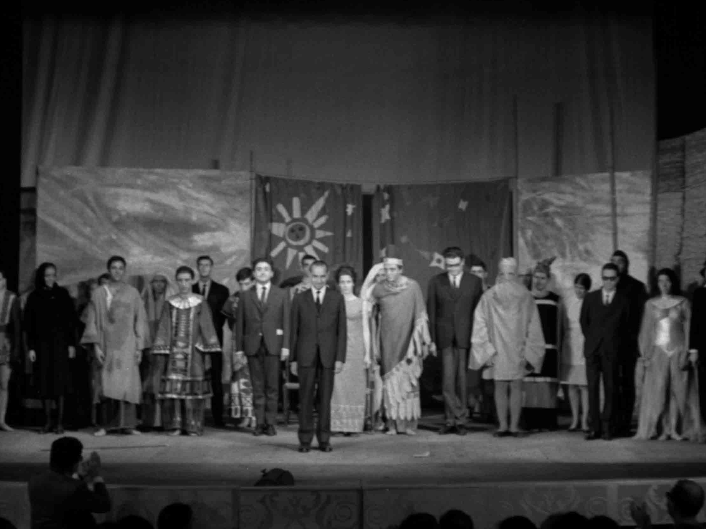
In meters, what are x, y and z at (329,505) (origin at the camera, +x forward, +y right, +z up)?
(6.00, -0.12, -1.24)

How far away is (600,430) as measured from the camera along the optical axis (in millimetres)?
8895

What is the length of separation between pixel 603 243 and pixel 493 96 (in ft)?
6.00

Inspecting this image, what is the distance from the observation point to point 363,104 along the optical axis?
1157cm

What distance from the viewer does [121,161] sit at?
11242mm

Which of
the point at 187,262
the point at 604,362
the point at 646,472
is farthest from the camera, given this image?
the point at 187,262

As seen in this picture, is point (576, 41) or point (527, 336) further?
point (576, 41)

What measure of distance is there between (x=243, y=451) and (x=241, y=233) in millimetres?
3184

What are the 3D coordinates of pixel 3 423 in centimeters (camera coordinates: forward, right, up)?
(945, -280, -128)

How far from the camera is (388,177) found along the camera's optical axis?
11505mm

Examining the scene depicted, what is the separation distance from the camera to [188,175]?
11005 millimetres

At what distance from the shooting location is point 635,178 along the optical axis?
10837 millimetres

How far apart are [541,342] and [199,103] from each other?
4.26 m

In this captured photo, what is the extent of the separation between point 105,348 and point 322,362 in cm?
206

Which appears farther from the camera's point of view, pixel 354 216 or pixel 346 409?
pixel 354 216

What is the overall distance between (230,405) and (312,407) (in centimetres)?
182

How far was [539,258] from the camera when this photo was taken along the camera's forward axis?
36.0 feet

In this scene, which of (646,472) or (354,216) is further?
(354,216)

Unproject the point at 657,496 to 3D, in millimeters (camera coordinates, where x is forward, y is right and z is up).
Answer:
(6253, 1639, -1253)

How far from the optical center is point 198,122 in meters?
11.4

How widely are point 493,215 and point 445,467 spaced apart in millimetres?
4121

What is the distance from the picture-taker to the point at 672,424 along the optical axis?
868 cm

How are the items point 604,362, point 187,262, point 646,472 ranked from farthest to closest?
point 187,262 > point 604,362 > point 646,472
